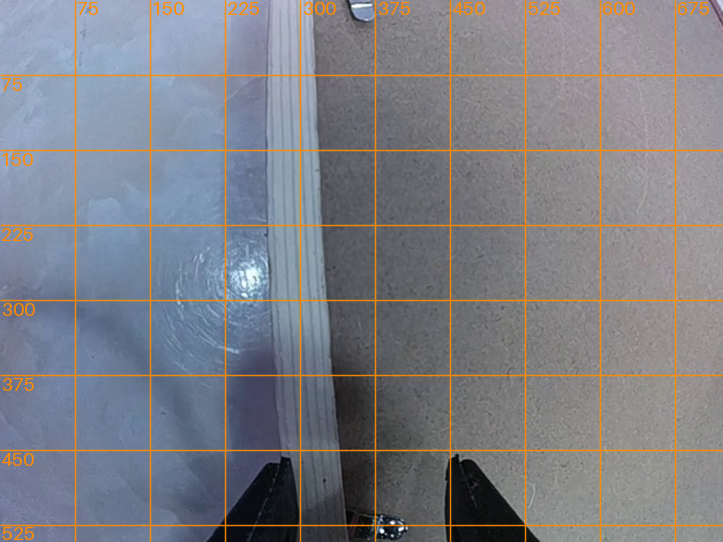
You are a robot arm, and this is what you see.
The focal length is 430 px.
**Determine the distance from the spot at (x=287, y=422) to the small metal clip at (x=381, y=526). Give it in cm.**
4.3 centimetres

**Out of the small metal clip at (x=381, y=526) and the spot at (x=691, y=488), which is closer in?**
The small metal clip at (x=381, y=526)

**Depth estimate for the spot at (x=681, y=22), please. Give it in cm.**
19.0 centimetres

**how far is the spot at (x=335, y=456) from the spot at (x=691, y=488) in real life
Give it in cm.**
16.2 centimetres

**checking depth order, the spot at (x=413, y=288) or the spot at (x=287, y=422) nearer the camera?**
The spot at (x=287, y=422)

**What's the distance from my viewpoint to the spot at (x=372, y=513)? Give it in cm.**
11.1 centimetres

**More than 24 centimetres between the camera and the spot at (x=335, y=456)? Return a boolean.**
False

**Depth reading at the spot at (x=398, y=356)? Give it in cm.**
12.0 centimetres

